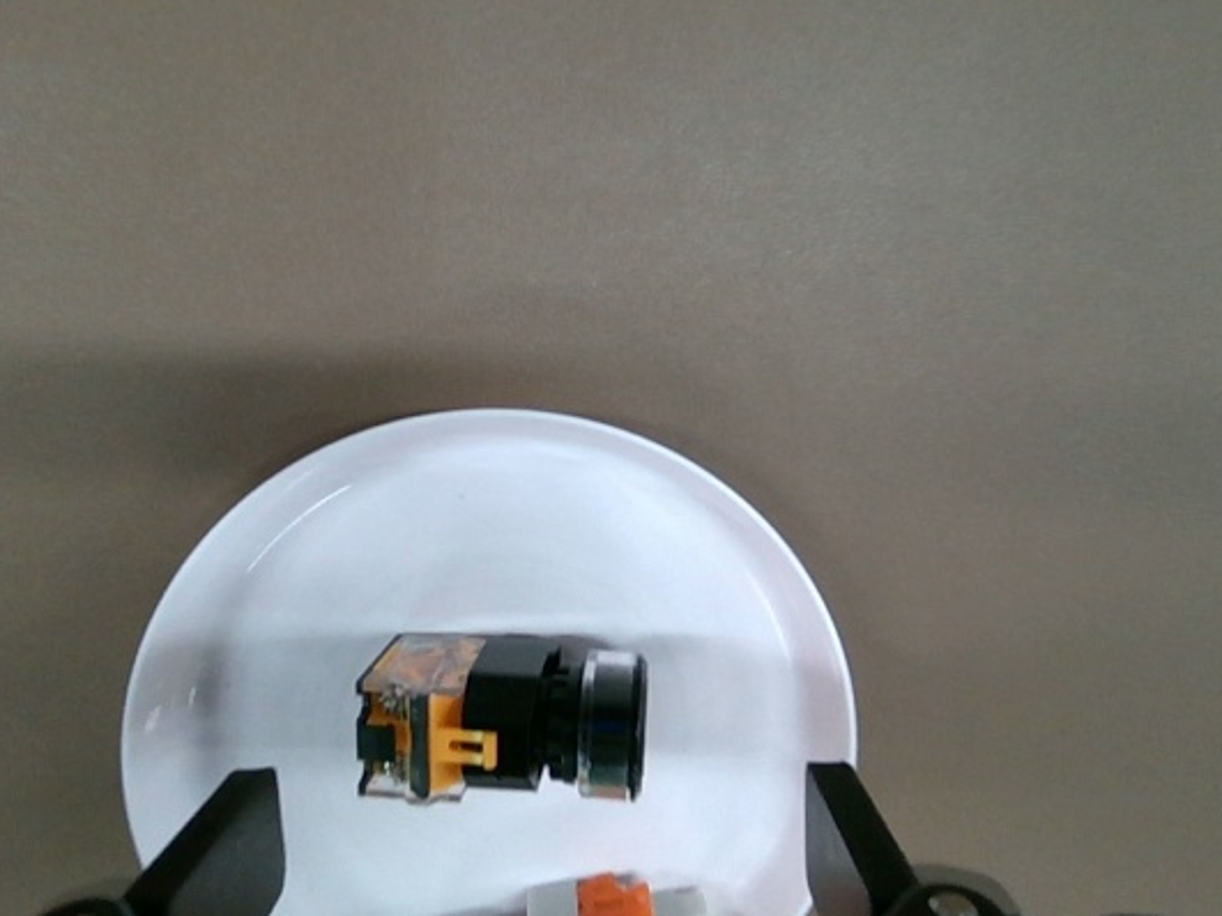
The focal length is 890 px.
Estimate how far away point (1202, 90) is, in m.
0.227
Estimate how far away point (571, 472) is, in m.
0.224
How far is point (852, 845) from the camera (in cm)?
12.0
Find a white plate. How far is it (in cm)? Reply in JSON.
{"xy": [461, 521], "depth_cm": 22.7}
